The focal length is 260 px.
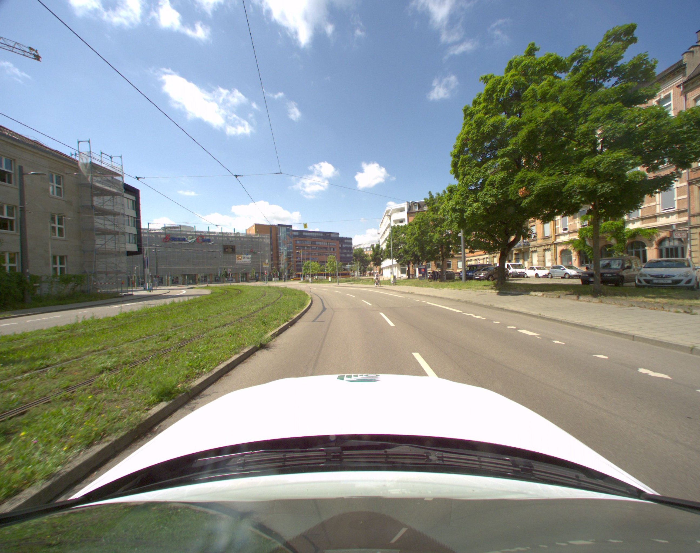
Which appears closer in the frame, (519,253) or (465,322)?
(465,322)

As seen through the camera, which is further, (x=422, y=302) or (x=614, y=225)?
(x=614, y=225)

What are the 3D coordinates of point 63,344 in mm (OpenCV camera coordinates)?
(-6998, 1634, 6280)

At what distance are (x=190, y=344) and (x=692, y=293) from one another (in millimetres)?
16254

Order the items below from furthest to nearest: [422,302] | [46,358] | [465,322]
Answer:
[422,302]
[465,322]
[46,358]

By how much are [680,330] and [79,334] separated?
607 inches

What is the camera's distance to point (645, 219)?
23.2m

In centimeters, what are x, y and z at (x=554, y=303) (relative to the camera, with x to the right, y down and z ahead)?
(831, 115, 1088)

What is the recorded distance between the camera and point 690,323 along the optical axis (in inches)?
248

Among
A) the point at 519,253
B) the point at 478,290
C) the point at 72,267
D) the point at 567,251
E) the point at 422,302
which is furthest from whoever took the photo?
the point at 519,253

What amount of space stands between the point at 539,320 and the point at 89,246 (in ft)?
113

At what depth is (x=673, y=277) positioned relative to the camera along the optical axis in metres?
11.0

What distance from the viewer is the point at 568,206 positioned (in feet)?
38.4

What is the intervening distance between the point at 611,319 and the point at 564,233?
31.4 metres

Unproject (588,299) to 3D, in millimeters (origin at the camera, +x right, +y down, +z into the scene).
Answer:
(9281, 957, 10414)

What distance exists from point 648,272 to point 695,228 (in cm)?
1551

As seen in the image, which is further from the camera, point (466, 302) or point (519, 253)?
point (519, 253)

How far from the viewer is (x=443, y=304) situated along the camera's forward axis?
14.1m

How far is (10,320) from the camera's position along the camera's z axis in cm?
1263

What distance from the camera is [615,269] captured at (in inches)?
565

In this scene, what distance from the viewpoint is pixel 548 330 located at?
23.4 ft

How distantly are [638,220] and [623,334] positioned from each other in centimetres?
2708

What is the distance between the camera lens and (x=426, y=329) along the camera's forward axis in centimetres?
749
